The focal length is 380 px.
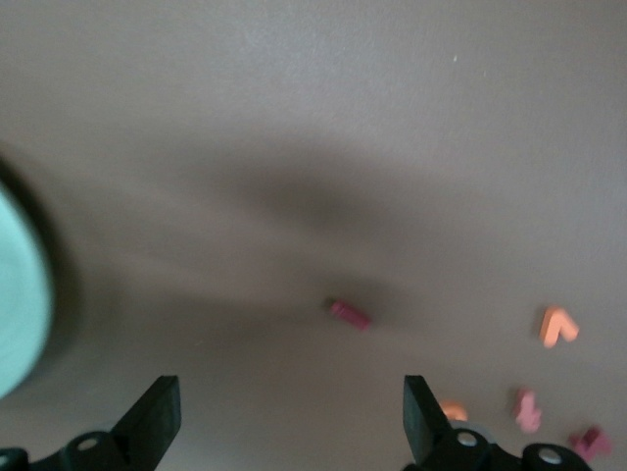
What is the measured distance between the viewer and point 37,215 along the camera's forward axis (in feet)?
0.74

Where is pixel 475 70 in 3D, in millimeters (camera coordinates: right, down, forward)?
(87, -93, 207)

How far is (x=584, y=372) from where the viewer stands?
27.0 cm

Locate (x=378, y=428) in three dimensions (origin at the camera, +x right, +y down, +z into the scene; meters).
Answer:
(0.046, 0.140, 0.281)

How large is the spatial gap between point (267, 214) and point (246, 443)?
0.583 ft

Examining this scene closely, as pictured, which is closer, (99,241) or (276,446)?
(99,241)

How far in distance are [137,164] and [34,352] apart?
0.417 feet

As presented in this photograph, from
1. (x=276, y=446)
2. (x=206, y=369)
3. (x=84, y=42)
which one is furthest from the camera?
(x=276, y=446)

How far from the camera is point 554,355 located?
10.44 inches

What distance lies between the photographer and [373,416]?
0.911 ft

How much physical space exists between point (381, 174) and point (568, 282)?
0.15 m

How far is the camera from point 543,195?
22.9 cm

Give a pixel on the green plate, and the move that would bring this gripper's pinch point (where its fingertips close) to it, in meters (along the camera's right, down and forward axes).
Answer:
(18,294), offset (-0.169, -0.029, 0.062)

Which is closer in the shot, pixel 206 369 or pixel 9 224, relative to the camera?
pixel 9 224

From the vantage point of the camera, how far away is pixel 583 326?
258mm

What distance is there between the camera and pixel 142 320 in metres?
0.25

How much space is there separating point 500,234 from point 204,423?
0.801 feet

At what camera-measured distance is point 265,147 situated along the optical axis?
21.7 cm
